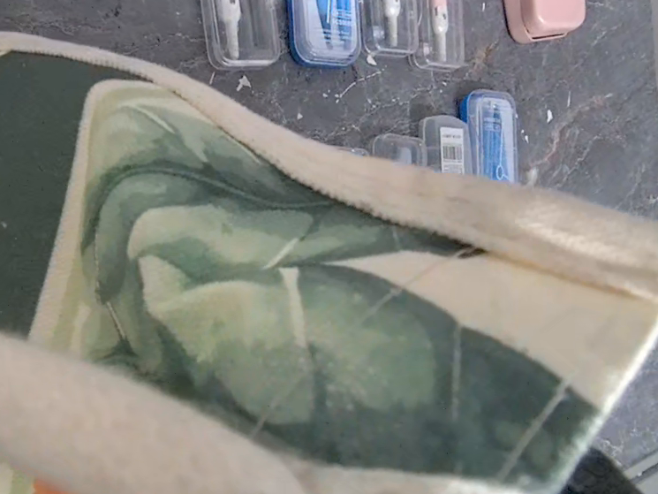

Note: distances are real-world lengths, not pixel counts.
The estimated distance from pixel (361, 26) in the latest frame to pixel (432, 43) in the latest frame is 68 millimetres.
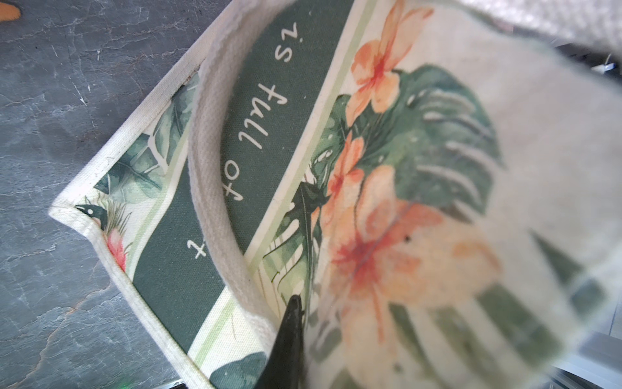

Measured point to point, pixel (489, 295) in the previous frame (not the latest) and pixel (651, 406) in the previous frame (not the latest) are 679 millimetres apart.
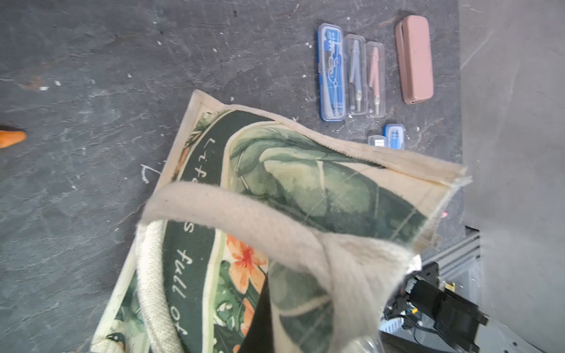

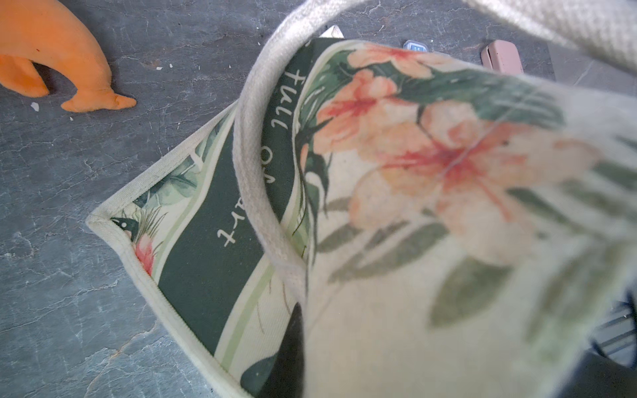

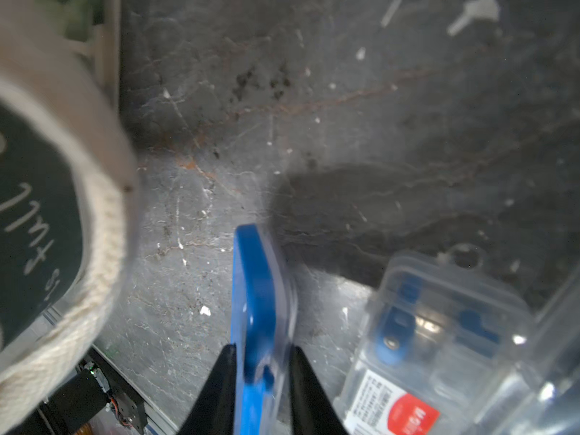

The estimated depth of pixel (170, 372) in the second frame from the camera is 281 millimetres.
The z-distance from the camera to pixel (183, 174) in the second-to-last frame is 205 millimetres.
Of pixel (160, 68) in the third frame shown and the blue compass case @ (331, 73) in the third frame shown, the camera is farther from the blue compass case @ (331, 73) in the third frame shown.
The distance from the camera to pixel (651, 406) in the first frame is 677 millimetres.
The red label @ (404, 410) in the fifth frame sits 105 millimetres from the camera.
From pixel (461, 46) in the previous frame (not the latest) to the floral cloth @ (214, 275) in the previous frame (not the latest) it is 579 millimetres.
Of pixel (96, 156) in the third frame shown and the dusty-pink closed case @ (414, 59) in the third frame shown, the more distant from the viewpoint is the dusty-pink closed case @ (414, 59) in the third frame shown.
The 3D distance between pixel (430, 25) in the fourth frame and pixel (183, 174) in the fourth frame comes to 508 millimetres.
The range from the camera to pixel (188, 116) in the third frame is 283 millimetres.
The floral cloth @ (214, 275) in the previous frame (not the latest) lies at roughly 150 millimetres from the camera.
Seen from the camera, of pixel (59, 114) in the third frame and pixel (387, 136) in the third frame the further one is pixel (387, 136) in the third frame.
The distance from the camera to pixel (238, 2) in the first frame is 373 millimetres.
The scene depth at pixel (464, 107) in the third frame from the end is 574 millimetres.
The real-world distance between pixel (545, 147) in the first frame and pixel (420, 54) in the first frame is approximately 163 millimetres.
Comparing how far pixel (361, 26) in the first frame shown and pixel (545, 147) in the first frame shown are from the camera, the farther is pixel (545, 147) in the first frame shown.
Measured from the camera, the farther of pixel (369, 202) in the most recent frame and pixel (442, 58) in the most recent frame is pixel (369, 202) in the most recent frame.
